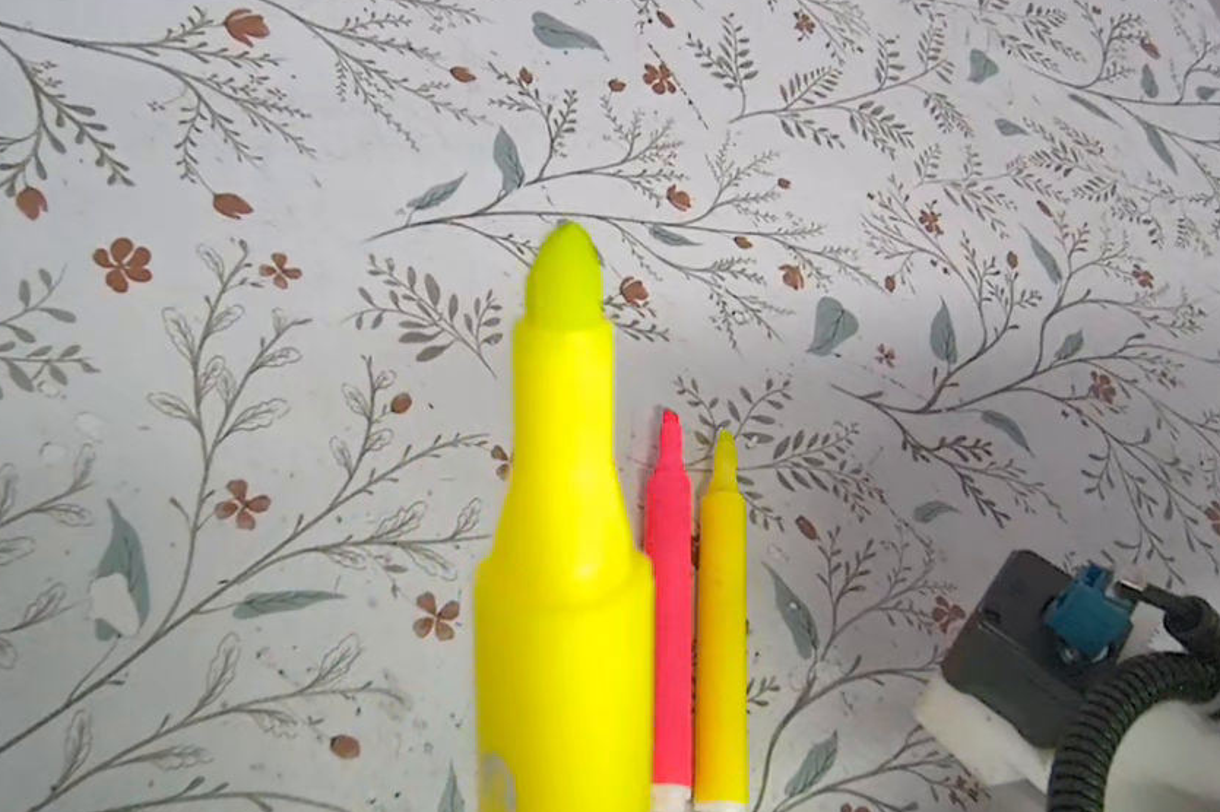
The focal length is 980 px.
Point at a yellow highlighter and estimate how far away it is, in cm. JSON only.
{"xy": [563, 646], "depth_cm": 7.5}
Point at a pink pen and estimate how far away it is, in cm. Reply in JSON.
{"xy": [671, 494], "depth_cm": 32.3}
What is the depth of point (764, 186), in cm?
42.2
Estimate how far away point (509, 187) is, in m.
0.366
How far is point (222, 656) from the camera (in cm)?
25.9
